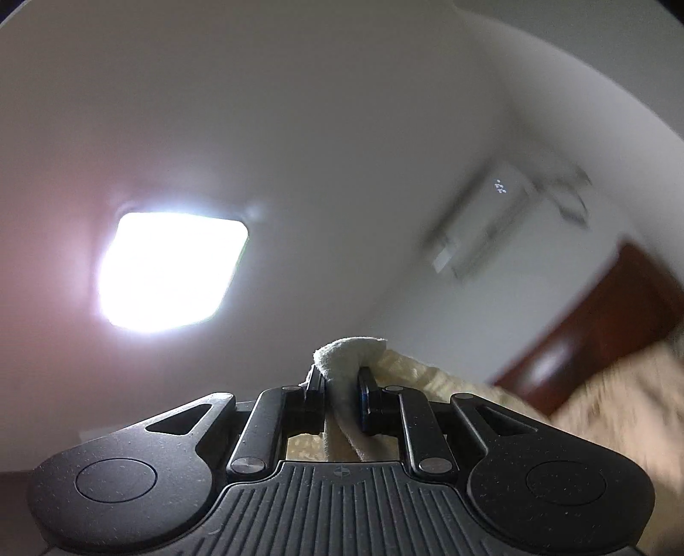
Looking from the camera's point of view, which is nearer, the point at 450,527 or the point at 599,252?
the point at 450,527

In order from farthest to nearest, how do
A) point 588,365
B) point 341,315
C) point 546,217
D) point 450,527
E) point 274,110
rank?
1. point 341,315
2. point 546,217
3. point 588,365
4. point 274,110
5. point 450,527

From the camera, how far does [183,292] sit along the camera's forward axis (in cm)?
116.9

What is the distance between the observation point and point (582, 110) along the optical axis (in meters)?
0.781

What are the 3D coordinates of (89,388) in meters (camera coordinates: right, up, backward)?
(-1.304, -0.478, -1.200)

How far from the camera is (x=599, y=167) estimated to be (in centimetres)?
111.0

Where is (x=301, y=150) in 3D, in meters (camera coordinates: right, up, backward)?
(-0.143, 0.504, -1.025)

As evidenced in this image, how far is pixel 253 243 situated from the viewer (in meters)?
1.236

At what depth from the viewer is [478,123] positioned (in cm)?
138.4

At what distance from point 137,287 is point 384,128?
3.698 feet

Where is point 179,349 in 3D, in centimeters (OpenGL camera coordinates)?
(-82.8, -27.4, -145.0)

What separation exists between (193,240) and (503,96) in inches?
63.80

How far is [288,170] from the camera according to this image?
106.2cm

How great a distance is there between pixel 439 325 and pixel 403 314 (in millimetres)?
288

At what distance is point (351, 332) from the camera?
2.489 m

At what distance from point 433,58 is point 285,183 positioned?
0.776 metres

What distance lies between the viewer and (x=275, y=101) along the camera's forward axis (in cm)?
82.2

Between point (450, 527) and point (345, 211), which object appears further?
point (345, 211)

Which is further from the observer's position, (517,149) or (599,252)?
(517,149)

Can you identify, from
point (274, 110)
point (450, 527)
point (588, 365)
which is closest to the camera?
point (450, 527)

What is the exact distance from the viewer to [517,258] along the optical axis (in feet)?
5.583

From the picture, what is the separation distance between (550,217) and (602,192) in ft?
1.283

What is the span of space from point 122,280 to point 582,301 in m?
2.160
